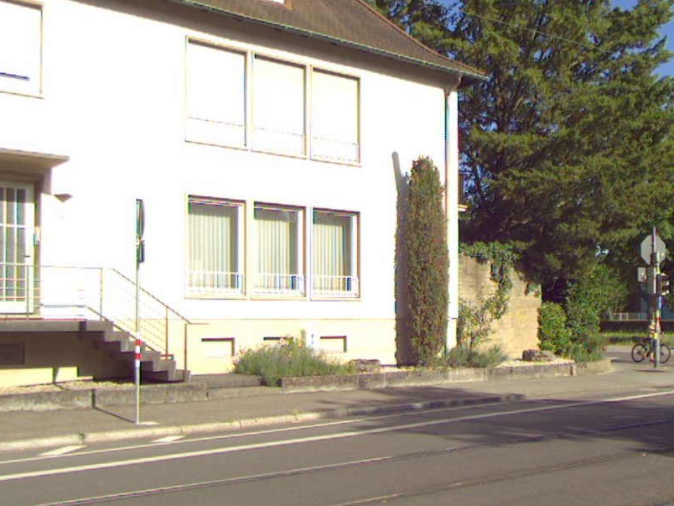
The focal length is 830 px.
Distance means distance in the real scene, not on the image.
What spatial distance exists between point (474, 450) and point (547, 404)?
203 inches

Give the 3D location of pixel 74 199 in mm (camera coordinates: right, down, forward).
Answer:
(-4931, -956, 15731)

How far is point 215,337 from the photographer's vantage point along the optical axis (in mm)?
17552

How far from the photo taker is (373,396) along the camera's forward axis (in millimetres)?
14892

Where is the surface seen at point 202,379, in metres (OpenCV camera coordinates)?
(-2.53, 2.29, 15.49)

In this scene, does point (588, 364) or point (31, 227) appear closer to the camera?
point (31, 227)

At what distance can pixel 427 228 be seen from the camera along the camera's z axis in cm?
1979

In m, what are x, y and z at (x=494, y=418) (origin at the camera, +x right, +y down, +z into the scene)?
(2.25, 2.27, 11.67)

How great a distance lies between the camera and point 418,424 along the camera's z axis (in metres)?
11.2

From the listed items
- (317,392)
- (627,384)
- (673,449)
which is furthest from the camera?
(627,384)

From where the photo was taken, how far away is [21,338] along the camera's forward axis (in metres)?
15.0

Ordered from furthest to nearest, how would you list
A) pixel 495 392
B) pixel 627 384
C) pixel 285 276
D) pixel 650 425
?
pixel 285 276 → pixel 627 384 → pixel 495 392 → pixel 650 425

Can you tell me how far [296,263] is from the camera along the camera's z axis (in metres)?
18.8

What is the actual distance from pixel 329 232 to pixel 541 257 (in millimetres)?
7571

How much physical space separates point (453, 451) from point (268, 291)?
1004 cm

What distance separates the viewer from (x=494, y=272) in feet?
78.2

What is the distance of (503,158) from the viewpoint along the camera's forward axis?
86.9 ft

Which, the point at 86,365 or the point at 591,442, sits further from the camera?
the point at 86,365

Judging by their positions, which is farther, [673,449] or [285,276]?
[285,276]

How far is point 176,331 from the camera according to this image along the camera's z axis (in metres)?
16.8

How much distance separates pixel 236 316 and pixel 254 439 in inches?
303

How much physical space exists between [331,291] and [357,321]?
43.3 inches

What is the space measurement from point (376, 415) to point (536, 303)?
1355cm
